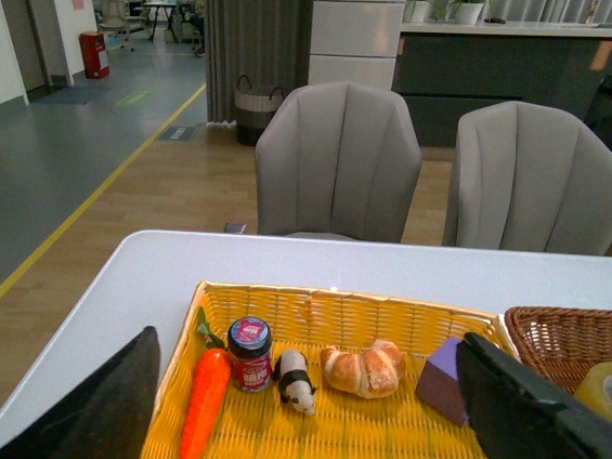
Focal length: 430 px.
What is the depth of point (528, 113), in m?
0.980
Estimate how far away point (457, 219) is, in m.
0.982
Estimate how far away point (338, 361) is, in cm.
48.4
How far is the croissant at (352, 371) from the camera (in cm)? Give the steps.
Physical size: about 9.0 cm
Endpoints: (324, 375), (404, 365)
Size in the image = sqrt((404 - 324)^2 + (375 - 365)^2) = 81 px
Depth = focal length * physical size / size in the image = 430 * 9.0 / 81 = 47.8 cm
